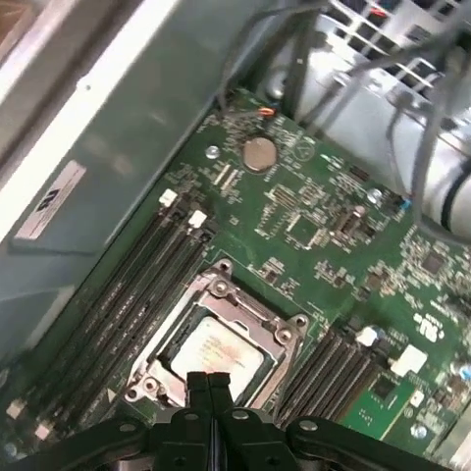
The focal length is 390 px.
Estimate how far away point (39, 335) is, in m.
0.234
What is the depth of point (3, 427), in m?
0.233
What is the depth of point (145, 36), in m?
0.089
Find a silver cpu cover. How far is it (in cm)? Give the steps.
Location: (218, 329)
Endpoints: (165, 321), (271, 395)
Apparent size = √((271 - 165)² + (395 - 321)²) = 129 px
Real size ≈ 7.6 cm
Depth = focal length · real size / apparent size = 390 · 7.6 / 129 = 23.0 cm
